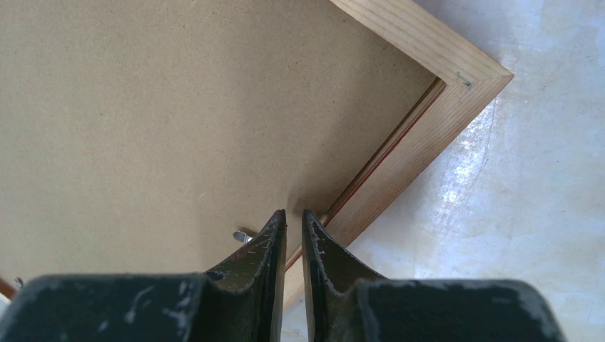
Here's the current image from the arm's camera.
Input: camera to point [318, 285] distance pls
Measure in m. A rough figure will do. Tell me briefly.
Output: Somewhere near 0.07 m.
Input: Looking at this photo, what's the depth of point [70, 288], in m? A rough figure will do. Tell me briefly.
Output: About 0.03 m.
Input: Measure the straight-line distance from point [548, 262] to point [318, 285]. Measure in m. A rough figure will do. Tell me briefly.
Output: About 0.12 m apart.
